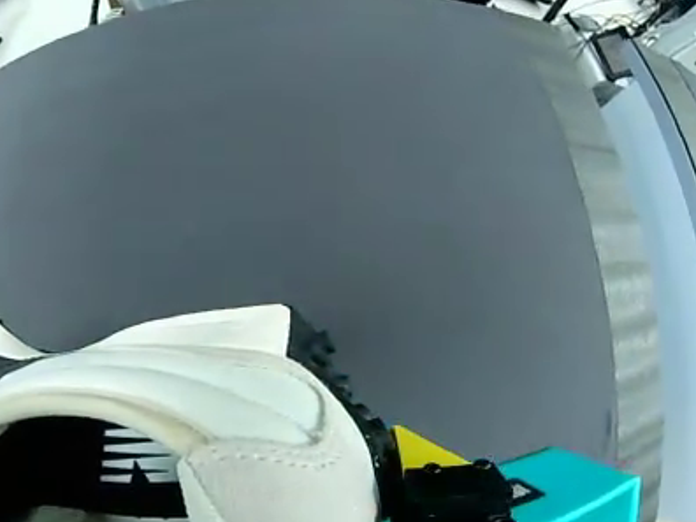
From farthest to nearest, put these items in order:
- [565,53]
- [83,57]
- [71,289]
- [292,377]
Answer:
[565,53]
[83,57]
[71,289]
[292,377]

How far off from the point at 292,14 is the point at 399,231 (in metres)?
0.346

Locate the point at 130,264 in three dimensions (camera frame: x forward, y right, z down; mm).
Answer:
(332, -221, 0)

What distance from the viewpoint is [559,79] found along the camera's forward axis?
1.552 ft

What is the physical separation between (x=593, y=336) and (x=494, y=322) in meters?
0.147

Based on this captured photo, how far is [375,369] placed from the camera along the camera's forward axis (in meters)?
0.337

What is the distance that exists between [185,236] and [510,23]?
594 mm

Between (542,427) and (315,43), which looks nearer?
(542,427)

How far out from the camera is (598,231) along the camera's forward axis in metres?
0.410

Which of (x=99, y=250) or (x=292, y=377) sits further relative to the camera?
(x=99, y=250)

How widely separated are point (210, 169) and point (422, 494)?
1.200 feet

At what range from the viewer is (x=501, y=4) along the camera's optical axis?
160.2cm

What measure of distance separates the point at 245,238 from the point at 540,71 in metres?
0.498

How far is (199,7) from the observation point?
0.423m

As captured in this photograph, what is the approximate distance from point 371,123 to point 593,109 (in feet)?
1.264

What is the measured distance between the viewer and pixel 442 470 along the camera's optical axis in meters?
0.085

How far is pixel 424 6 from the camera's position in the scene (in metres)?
0.471

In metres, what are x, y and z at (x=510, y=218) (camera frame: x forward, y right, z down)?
(0.393, 0.184, -0.050)

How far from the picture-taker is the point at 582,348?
36.8 cm

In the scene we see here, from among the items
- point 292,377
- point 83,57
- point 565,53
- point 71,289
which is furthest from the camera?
point 565,53

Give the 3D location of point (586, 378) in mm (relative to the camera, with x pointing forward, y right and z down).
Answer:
(360, 283, 136)

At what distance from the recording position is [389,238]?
1.211 feet

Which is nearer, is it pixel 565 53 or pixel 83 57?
pixel 83 57
